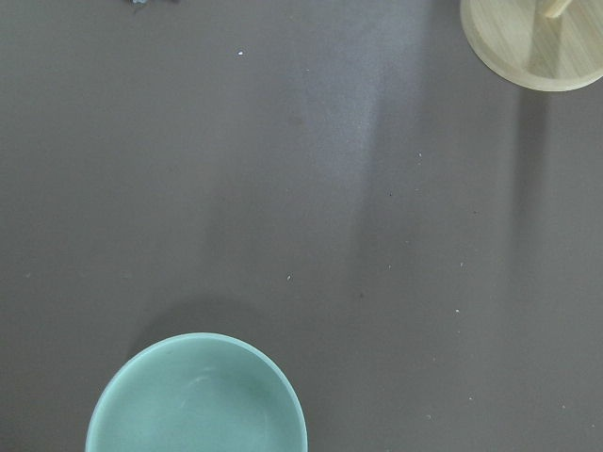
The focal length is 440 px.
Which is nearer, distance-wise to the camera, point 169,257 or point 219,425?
point 219,425

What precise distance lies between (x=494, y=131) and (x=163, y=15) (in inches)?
12.28

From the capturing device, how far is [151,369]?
0.29 m

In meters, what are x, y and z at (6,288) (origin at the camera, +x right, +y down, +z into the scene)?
(-0.232, 0.050, 0.340)

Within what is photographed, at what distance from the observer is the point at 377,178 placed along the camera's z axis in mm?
363

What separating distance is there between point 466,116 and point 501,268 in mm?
133

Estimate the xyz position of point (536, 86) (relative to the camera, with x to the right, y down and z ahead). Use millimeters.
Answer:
(204, -121, 380)

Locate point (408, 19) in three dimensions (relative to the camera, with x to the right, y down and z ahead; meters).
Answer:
(0.096, -0.187, 0.397)

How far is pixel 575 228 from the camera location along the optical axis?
354 millimetres

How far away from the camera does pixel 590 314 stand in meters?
0.34

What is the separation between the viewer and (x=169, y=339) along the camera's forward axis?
0.28 m

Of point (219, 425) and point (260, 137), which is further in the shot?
point (260, 137)

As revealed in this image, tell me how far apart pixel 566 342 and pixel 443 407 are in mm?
109

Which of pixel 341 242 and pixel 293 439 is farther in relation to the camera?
pixel 341 242

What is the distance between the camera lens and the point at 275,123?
14.69 inches

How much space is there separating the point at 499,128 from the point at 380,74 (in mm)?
113

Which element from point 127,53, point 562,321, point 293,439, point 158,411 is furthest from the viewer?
point 127,53

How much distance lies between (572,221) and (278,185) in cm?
24.2

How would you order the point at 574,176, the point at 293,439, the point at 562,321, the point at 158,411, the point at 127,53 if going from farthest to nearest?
the point at 127,53 > the point at 574,176 > the point at 562,321 > the point at 158,411 > the point at 293,439

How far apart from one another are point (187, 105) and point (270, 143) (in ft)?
0.27

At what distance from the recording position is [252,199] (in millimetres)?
358

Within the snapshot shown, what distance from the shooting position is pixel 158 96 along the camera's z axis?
14.88 inches

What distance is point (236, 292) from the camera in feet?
1.12
